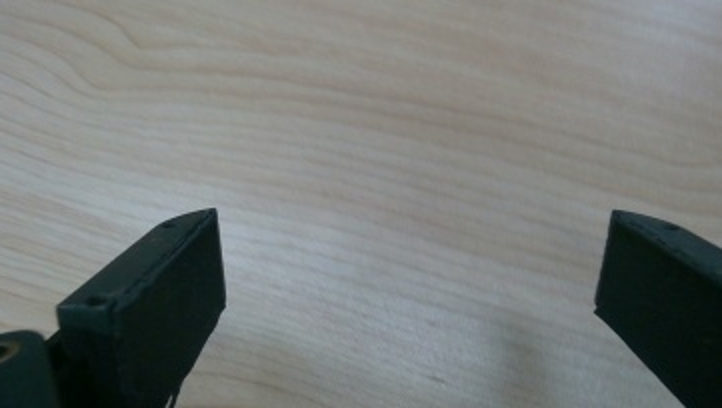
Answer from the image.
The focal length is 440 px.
The surface at [159, 1] and the surface at [689, 225] are 22.8 centimetres apart.
The camera sees the surface at [159, 1] at a depth of 19.6 centimetres.
Measured from the camera, the surface at [655, 31] is 18.0 centimetres away.
